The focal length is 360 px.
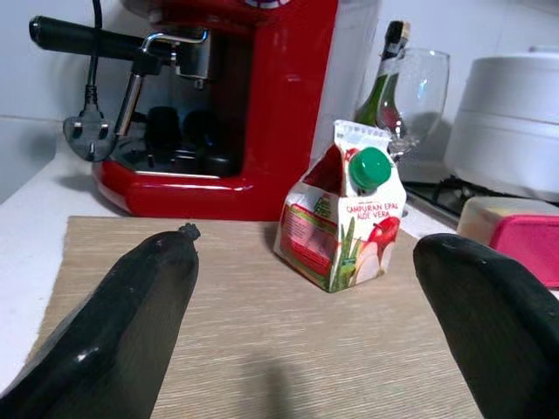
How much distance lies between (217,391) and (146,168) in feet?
0.778

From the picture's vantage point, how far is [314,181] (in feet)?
0.858

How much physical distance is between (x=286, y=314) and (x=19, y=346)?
135 millimetres

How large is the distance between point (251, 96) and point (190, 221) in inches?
4.93

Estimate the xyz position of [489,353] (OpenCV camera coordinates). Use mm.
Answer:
(42, 29, 71)

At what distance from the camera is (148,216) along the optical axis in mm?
315

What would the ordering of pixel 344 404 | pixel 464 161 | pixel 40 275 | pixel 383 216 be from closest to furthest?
pixel 344 404 < pixel 40 275 < pixel 383 216 < pixel 464 161

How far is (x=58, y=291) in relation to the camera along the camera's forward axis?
204mm

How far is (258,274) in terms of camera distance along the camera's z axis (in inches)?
10.15

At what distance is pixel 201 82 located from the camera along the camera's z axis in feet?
1.221

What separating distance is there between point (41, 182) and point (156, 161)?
0.126m

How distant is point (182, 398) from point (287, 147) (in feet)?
0.788

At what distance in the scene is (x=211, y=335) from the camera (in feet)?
0.623

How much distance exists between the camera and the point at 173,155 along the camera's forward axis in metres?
0.401

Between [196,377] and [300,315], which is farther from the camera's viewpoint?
[300,315]

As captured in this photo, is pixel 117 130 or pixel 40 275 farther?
pixel 117 130

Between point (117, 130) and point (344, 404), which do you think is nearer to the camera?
point (344, 404)

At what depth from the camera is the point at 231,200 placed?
0.334m

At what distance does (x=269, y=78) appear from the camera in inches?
12.33

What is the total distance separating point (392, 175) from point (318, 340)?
13.2 centimetres

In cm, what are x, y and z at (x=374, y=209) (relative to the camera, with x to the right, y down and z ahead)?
(6.8, -0.1, 25.6)

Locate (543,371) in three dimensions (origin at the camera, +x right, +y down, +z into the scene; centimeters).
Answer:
(4.4, 2.7, 5.9)

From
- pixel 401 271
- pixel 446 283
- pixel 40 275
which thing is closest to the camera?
pixel 446 283
